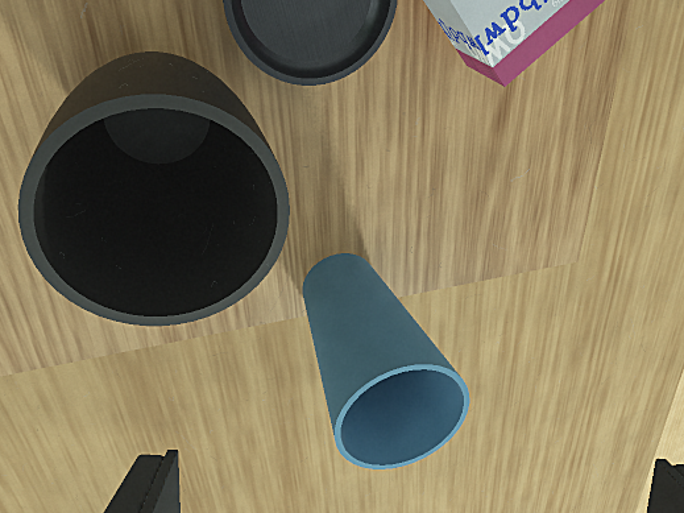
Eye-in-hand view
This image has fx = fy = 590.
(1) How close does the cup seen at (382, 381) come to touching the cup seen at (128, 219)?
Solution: 7.7 centimetres
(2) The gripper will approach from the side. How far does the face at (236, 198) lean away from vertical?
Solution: 6 degrees
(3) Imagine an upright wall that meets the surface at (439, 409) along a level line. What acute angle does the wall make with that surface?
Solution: 5 degrees
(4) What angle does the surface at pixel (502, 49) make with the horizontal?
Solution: 0 degrees
